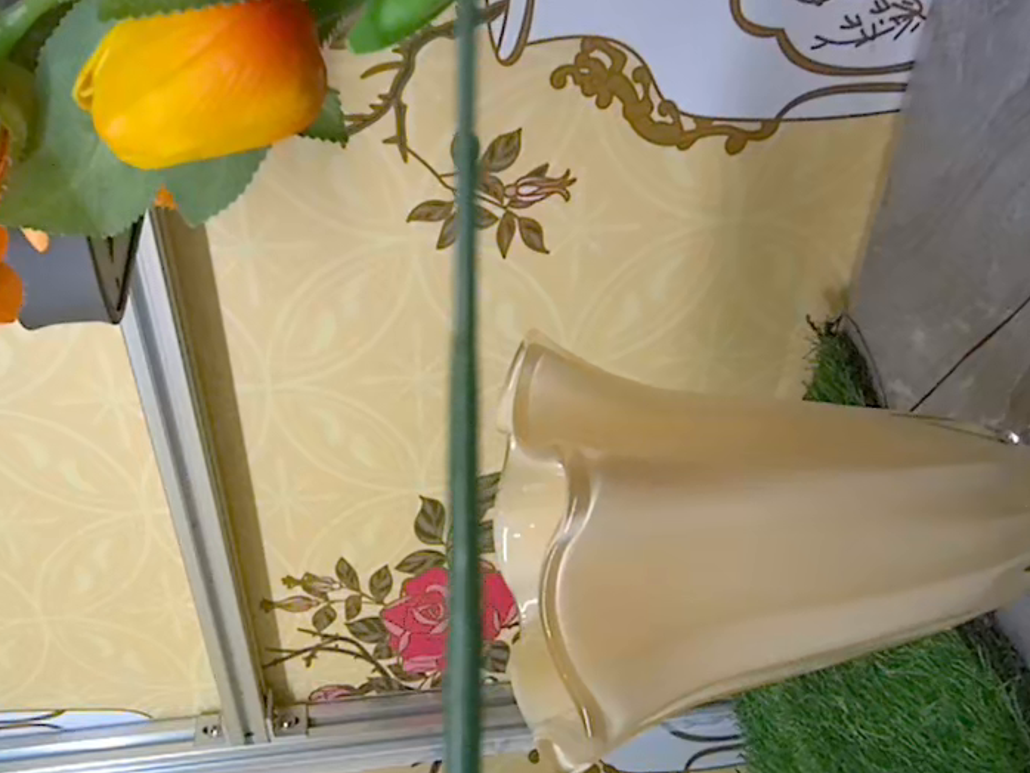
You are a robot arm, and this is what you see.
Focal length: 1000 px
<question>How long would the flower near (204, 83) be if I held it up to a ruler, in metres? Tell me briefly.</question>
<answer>Physically, the flower near (204, 83) is about 0.044 m in length.</answer>
